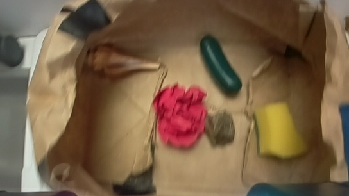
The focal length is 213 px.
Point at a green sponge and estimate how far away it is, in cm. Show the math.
Location: (278, 130)
Endpoints: (277, 103), (283, 158)
Size in the image = sqrt((283 - 277)**2 + (158 - 103)**2) = 55 px
True size ~ 5.5 cm
Depth = focal length * true size / size in the image = 213 * 5.5 / 55 = 21.3 cm
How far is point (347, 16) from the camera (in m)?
0.224
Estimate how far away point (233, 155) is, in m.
0.238
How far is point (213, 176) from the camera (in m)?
0.238
